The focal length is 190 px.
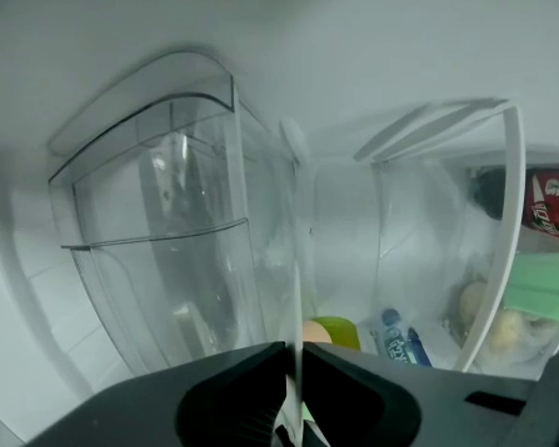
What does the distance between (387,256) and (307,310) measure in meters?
0.21

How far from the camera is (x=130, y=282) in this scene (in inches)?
3.39

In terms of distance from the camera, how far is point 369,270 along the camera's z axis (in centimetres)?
36.7

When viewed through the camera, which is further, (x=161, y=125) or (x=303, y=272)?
(x=303, y=272)

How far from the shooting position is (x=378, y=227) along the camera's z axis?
34.9cm

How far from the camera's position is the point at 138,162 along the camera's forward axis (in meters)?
0.07

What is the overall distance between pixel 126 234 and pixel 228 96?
0.08 meters

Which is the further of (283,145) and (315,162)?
(315,162)

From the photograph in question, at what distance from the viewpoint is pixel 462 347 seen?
0.24 meters

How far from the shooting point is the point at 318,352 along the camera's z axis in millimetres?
79

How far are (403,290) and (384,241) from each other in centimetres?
13.0

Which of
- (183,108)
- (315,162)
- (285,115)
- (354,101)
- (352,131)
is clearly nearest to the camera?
(183,108)

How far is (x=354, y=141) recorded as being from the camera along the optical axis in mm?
214

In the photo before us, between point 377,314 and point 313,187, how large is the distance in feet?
1.07

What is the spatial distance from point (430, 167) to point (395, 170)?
0.08 metres

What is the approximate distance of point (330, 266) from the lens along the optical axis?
0.38 meters

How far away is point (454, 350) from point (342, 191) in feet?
1.39

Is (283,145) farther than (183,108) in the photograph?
Yes

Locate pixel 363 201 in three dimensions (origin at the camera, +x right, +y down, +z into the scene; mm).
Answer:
(161, -45, 347)

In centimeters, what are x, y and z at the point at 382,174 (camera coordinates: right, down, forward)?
(19.2, -9.9, 32.9)

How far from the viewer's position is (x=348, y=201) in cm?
35.2

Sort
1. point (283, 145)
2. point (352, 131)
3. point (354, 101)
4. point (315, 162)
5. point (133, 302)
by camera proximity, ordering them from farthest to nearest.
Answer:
point (315, 162) → point (283, 145) → point (352, 131) → point (354, 101) → point (133, 302)

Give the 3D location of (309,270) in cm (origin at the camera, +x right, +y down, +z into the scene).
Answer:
(6.3, 9.8, 38.5)
